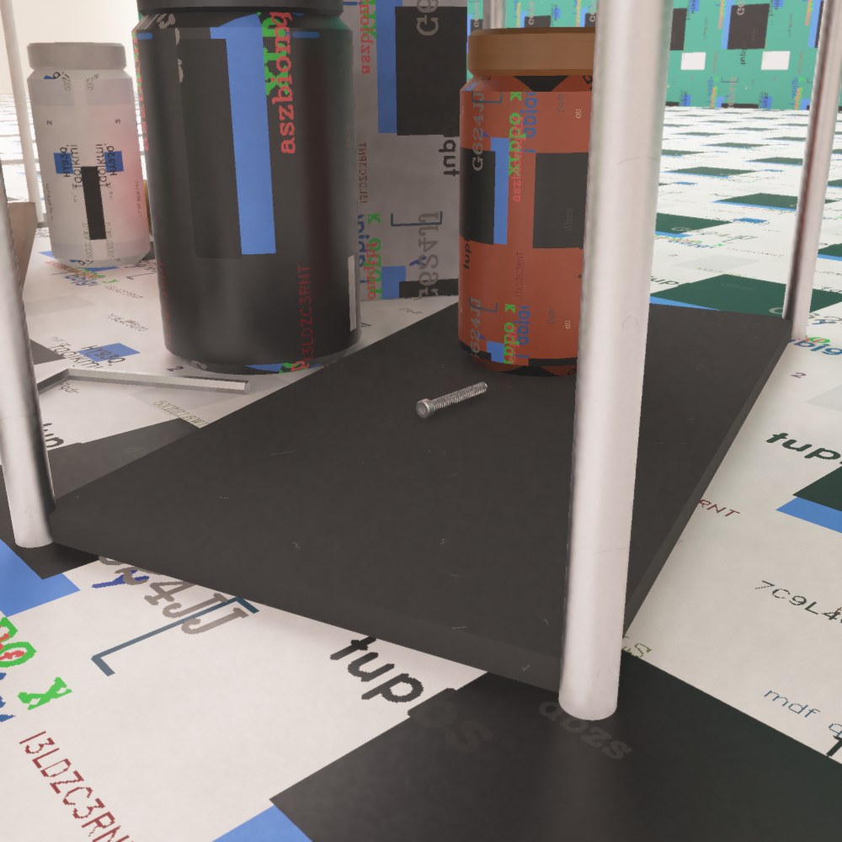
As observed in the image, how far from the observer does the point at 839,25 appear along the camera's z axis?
0.383 metres

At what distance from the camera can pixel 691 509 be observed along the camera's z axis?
10.26 inches

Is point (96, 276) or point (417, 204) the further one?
point (96, 276)

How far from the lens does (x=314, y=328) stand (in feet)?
1.249

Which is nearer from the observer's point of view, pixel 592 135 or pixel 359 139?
pixel 592 135

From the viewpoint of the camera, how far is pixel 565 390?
13.34 inches

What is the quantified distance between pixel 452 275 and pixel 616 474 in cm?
35.7

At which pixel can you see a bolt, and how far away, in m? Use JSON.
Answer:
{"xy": [451, 399], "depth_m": 0.319}

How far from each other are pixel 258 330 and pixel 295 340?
16 millimetres

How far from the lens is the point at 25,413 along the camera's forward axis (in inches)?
9.28

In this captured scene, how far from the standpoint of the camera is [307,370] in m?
0.390

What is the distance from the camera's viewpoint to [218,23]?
33.3 cm

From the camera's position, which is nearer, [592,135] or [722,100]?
[592,135]

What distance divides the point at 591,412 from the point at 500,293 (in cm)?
18.7

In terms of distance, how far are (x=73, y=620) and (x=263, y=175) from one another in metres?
0.195

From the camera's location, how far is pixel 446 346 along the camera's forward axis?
393 mm

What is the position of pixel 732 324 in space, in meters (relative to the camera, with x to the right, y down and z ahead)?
(0.140, -0.043, 0.423)

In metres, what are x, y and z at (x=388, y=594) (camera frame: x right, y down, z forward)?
(-0.007, 0.039, 0.209)
